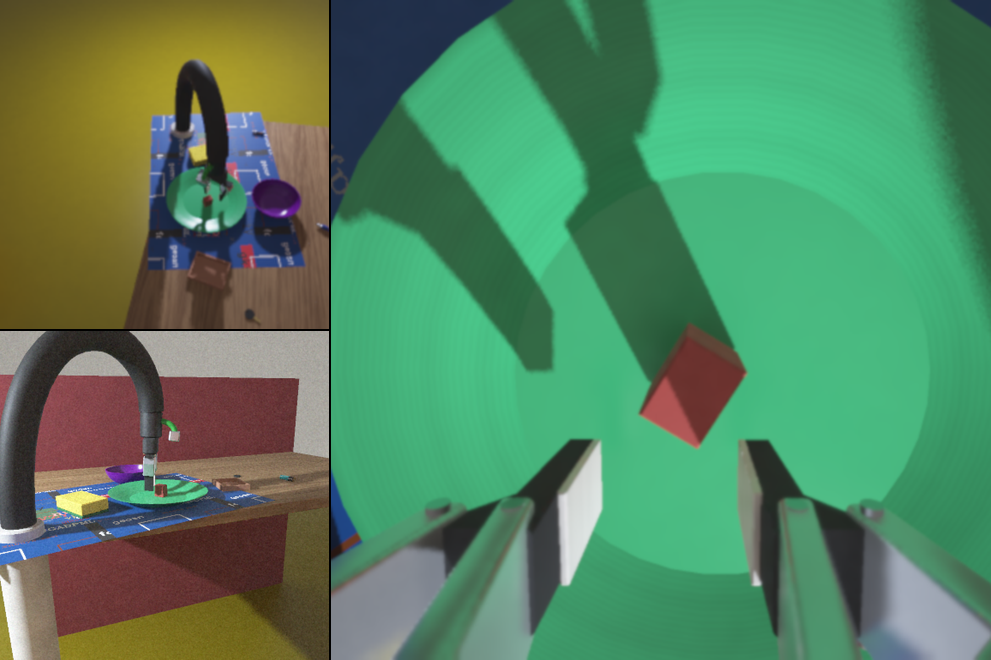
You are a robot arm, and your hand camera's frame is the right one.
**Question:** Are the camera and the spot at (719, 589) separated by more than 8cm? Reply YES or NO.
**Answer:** YES.

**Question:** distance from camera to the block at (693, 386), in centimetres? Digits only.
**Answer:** 11

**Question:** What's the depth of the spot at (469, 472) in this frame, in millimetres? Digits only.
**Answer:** 150

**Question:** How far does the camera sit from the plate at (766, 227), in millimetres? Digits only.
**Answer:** 134

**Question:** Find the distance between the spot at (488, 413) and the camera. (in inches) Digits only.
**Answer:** 6

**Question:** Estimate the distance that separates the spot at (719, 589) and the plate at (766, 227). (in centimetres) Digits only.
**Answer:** 14

